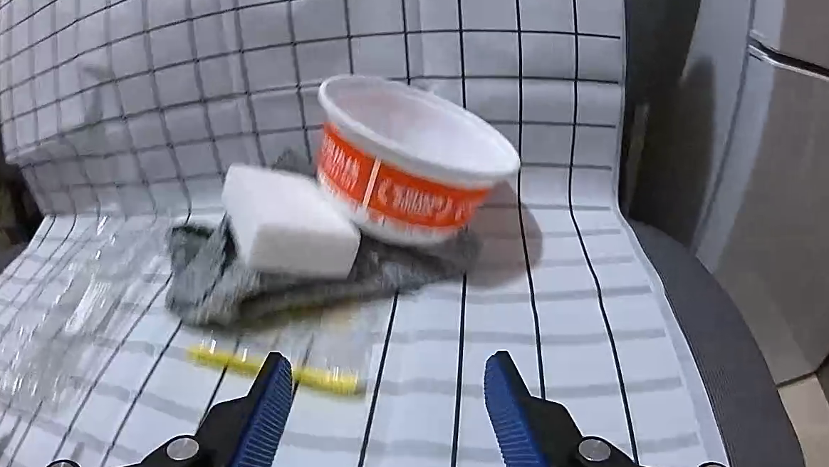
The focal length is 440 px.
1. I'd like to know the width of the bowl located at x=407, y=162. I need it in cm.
My estimate is 11.0 cm.
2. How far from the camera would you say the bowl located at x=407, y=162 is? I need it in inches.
Roughly 9.4 in from the viewpoint.
